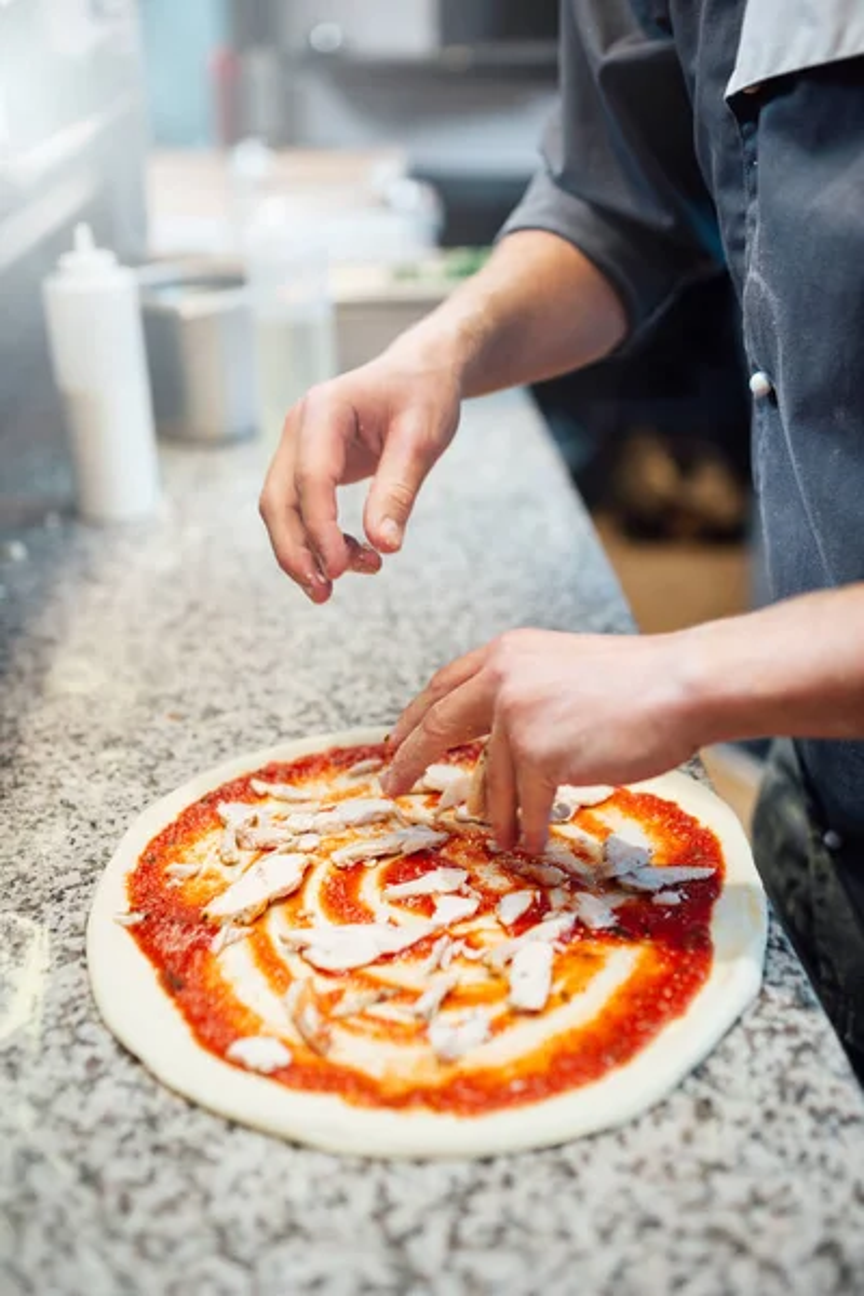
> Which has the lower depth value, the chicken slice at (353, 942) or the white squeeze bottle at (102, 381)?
Of the white squeeze bottle at (102, 381) and the chicken slice at (353, 942), the one nearer the lens is the chicken slice.
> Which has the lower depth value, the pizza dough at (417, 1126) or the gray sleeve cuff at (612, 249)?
Of the gray sleeve cuff at (612, 249) and the pizza dough at (417, 1126), the one nearer the lens is the pizza dough.
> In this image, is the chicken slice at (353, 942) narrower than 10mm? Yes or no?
no
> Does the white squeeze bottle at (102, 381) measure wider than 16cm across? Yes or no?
no
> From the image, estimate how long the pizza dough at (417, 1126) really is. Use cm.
The estimate for the length of the pizza dough at (417, 1126) is 30cm.
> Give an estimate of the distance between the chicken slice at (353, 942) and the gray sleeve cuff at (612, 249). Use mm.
The direct distance between the chicken slice at (353, 942) and the gray sleeve cuff at (612, 249) works out to 538mm.
